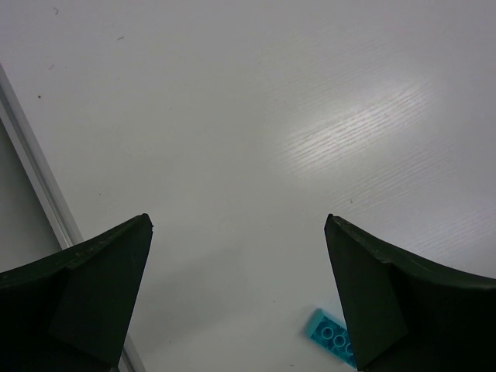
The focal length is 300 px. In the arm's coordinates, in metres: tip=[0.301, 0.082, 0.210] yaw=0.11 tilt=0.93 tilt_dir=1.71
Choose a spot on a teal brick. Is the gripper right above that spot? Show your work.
Teal brick: at (332, 338)
Spot straight below the gripper: (251, 212)
Offset right in the image ≈ 0.088 m
Offset up in the image ≈ -0.141 m
Image right, in the arm's axes = (cos(yaw), sin(yaw)) = (cos(0.11), sin(0.11)) = (0.994, 0.110)
Image up, in the arm's axes = (-sin(yaw), cos(yaw)) = (-0.110, 0.994)
Move = offset right · image right + offset up · image up = 0.088 · (0.994, 0.110) + (-0.141) · (-0.110, 0.994) = (0.103, -0.130) m
Target = tip + move = (0.301, 0.082) + (0.103, -0.130) = (0.404, -0.048) m
Distance to move = √(0.103² + (-0.130)²) = 0.166 m
Lined up (within 0.02 m)? 0.166 ≥ 0.02, so no
